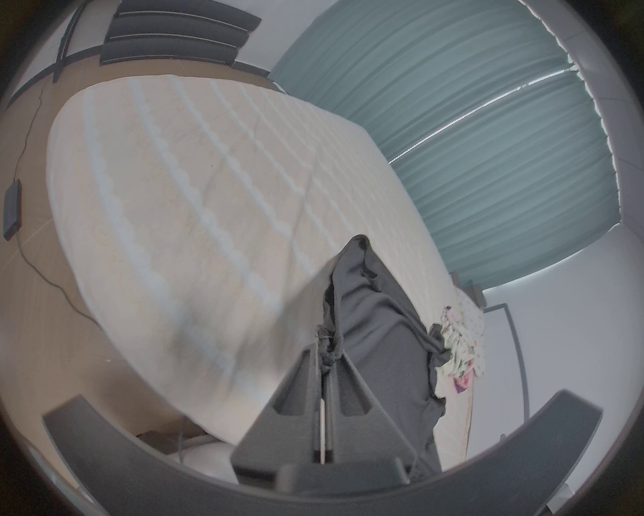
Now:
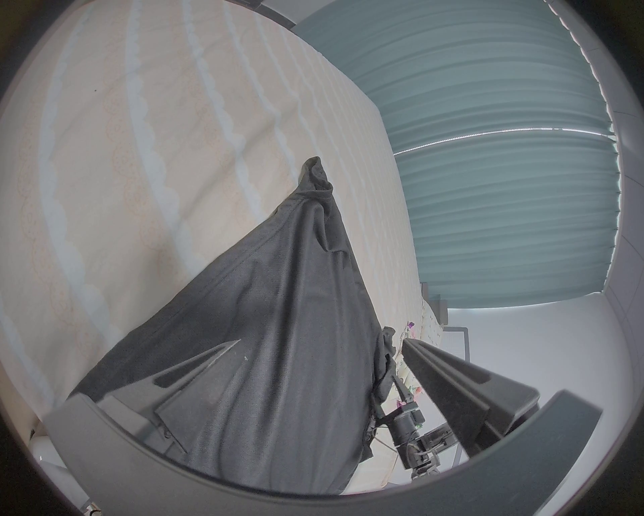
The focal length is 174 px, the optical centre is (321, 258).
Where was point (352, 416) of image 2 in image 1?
[415, 380]
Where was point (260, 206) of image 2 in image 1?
[324, 226]
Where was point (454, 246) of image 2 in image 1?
[470, 229]
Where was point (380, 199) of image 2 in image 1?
[390, 206]
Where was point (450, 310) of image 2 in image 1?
[485, 292]
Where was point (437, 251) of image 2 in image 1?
[456, 238]
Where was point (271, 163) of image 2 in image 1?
[320, 200]
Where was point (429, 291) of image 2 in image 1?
[461, 279]
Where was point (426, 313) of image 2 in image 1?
[462, 299]
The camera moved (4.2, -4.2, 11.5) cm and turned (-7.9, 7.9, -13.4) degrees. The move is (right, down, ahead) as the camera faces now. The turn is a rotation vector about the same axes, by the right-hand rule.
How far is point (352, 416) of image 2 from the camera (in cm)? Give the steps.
Match in image 1: (415, 380)
Lens distortion: too large to triangulate
Estimated depth ~ 27.2 cm
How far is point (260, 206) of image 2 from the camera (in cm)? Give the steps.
Match in image 1: (324, 226)
Lens distortion: small
With the camera's turn undone = (324, 226) rotated by (7.9, -7.9, 13.4) degrees = (310, 199)
Disparity in x = 310 - 260 = 50 px
Pixels from centre = 310 - 321 = -11 px
Depth = (focal length * move right - pixels from centre * move ahead) / disparity = (174 * 4.2 - (-11) * 11.5) / 50 = (730.8 - (-126.5)) / 50 = 857.3 / 50 = 17.1 cm
